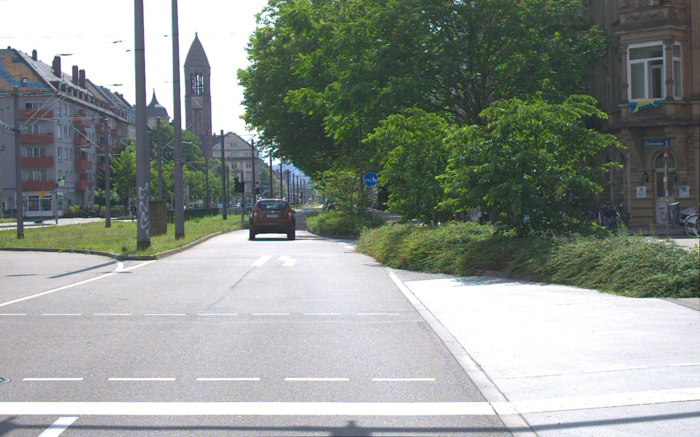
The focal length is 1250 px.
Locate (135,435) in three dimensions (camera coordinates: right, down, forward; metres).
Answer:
(-1.33, 1.38, 7.82)

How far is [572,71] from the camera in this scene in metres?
52.0

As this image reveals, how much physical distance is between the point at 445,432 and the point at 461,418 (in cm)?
51

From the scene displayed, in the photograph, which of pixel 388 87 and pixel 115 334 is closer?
pixel 115 334

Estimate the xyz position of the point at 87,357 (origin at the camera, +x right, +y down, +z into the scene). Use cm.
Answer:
(-242, 133, 1162)

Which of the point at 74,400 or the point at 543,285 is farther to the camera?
the point at 543,285

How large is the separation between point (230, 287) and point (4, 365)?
10800 millimetres

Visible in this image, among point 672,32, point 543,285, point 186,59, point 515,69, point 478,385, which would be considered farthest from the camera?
point 515,69

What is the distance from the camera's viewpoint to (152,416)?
847 cm

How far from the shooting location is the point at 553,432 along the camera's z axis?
25.9ft

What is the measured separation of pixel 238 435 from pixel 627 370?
3.82m

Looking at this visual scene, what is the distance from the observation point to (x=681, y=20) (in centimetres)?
4964

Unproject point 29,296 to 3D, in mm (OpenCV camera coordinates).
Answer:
(-4856, 1256, 19049)

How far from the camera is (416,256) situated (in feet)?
88.3

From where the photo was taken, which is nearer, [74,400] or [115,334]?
[74,400]

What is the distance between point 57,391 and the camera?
31.2 feet

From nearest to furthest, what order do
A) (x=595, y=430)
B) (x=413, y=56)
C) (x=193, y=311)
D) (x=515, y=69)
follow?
(x=595, y=430)
(x=193, y=311)
(x=413, y=56)
(x=515, y=69)

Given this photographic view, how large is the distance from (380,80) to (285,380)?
4709 centimetres

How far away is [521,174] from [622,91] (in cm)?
3402

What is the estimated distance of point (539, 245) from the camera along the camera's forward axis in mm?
22261

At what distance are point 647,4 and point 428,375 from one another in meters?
44.2

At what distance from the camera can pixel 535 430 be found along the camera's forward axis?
8080mm

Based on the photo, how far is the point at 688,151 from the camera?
50.2 m
